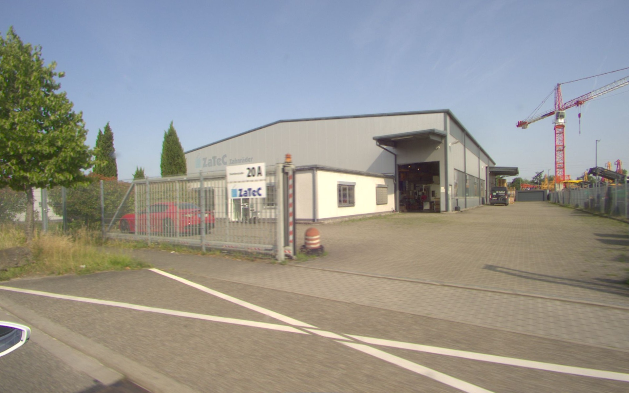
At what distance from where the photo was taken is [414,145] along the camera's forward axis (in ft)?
86.5

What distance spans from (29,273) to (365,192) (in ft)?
60.4

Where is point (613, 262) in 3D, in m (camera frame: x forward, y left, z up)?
(6.74, -6.24, -1.22)

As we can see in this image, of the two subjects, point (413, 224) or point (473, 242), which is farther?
point (413, 224)

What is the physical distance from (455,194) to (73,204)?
1056 inches

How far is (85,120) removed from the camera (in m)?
8.02

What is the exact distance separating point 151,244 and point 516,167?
57.6 meters

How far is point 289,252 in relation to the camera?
7237mm

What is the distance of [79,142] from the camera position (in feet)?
25.6

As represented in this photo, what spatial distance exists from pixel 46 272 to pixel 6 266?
127cm

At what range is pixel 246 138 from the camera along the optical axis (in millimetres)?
36698

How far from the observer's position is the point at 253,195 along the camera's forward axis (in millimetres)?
7469

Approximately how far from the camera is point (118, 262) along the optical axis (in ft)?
23.5

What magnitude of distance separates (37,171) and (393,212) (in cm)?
2316

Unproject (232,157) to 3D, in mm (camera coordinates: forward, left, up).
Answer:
(37975, 9760, 5151)

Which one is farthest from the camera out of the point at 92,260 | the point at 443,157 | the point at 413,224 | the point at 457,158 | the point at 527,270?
the point at 457,158

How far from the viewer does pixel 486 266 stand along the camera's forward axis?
21.4ft

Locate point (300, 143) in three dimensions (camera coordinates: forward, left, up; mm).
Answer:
(32507, 1401, 5711)

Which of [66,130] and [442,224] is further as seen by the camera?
[442,224]

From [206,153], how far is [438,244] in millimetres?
35974

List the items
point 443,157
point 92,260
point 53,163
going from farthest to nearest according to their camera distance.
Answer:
point 443,157 → point 53,163 → point 92,260

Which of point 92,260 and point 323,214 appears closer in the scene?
point 92,260

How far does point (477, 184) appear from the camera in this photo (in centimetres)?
4086
